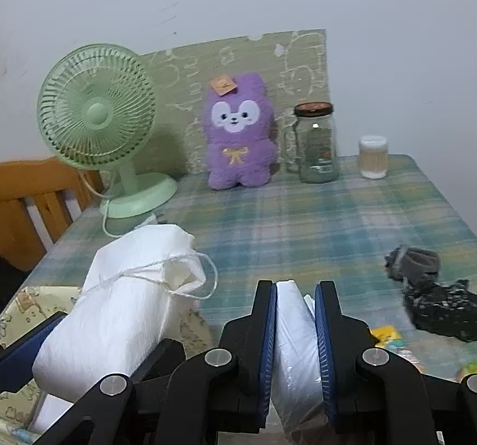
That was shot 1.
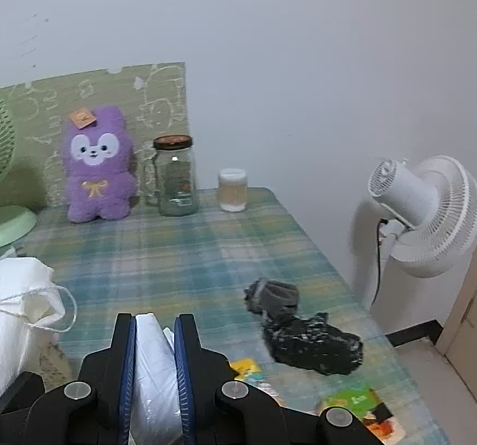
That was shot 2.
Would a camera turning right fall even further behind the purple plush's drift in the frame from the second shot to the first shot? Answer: No.
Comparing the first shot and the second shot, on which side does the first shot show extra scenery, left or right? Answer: Left.
